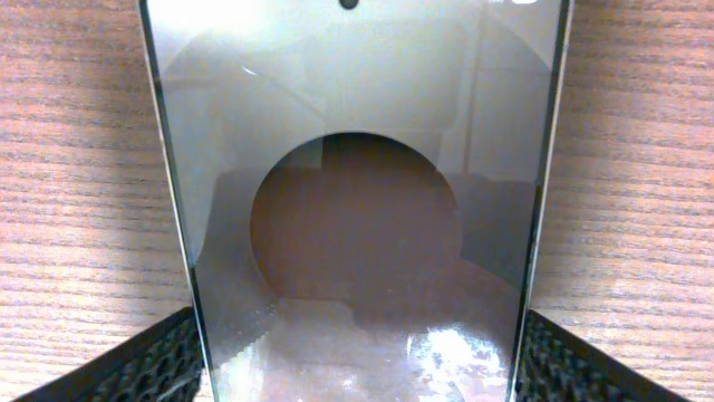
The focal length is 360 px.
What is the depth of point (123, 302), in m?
0.096
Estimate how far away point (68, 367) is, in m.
0.102
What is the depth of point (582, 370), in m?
0.068
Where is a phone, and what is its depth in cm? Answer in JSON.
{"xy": [358, 113], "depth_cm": 7.0}
